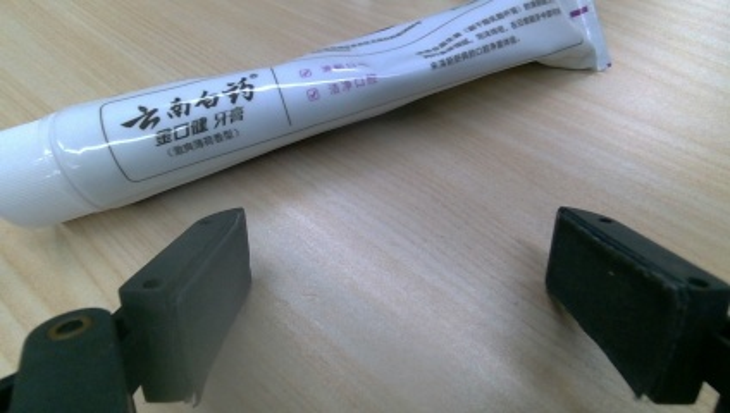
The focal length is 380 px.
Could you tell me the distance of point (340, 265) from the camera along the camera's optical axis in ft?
0.35

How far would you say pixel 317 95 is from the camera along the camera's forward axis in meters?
0.10

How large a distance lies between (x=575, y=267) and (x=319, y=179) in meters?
0.07

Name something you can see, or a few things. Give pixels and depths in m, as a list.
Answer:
- white tube [284,104]: 0.099 m

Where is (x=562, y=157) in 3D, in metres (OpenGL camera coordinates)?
(0.065, 0.016, -0.122)

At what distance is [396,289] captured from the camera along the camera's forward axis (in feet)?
0.34

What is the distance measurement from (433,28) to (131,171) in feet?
0.32

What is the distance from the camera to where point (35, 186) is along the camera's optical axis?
0.09 metres

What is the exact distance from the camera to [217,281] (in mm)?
73

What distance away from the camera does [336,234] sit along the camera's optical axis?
0.11 metres

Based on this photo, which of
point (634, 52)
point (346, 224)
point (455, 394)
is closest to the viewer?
point (455, 394)

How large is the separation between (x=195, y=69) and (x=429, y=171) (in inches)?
3.82

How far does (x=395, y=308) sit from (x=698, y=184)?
10.3cm

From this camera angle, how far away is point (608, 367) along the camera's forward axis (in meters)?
0.09

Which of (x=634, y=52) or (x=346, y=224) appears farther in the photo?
(x=634, y=52)

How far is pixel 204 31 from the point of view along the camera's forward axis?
0.15m

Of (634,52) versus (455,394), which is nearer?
(455,394)

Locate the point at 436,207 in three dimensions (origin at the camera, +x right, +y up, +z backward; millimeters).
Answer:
(22, 0, -114)
